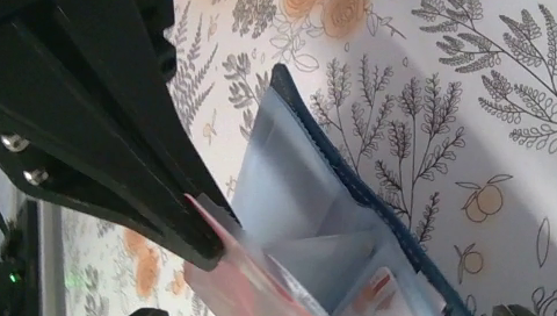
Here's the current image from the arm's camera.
Question: Could you estimate how far point (73, 306) is from the camera in centimeters?
Answer: 39.9 centimeters.

Question: For point (114, 41) and point (493, 119), whose distance to the camera is larger?
Answer: Point (493, 119).

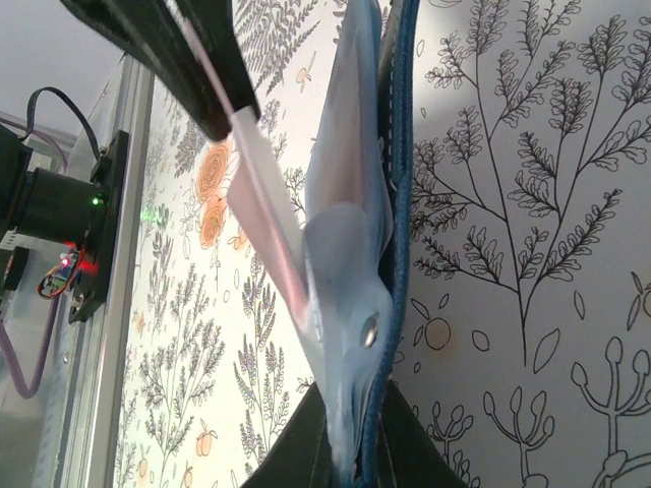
Question: Could you estimate how far point (53, 301) is from the camera in centimeters?
Answer: 47.9 centimeters.

Question: For point (252, 281) and point (172, 199), whose distance to the camera is larger?
Answer: Point (172, 199).

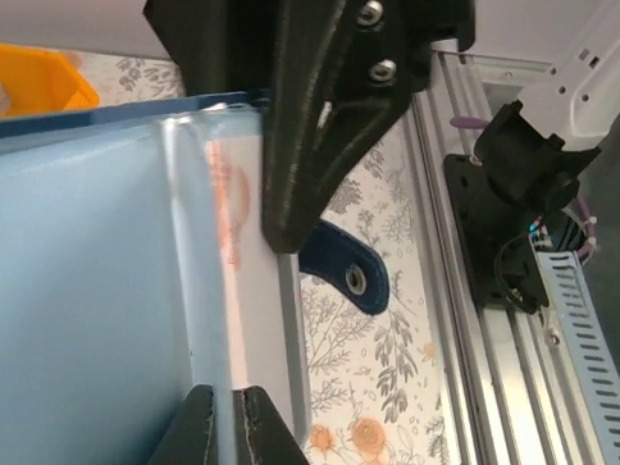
Question: Could you estimate how far point (451, 309) is from the camera in centimeters?
Answer: 55.9 centimeters.

Question: For point (565, 315) and point (261, 410), whose distance to the camera is larger?
Answer: Point (565, 315).

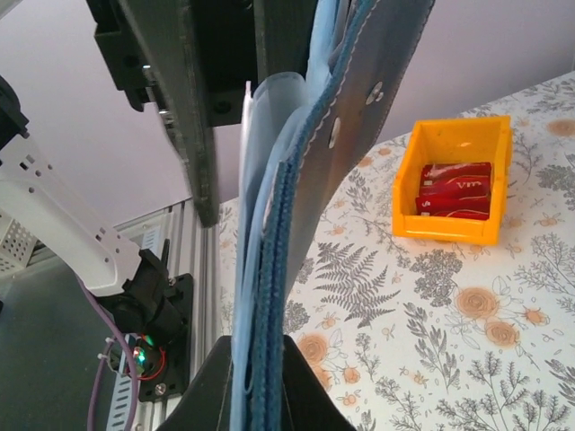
Question: Could you estimate how far point (44, 65) is from the camera in centimeters?
Answer: 57.7 centimeters.

Question: For point (217, 254) and point (535, 318), whose distance to the camera is larger?
Answer: Point (217, 254).

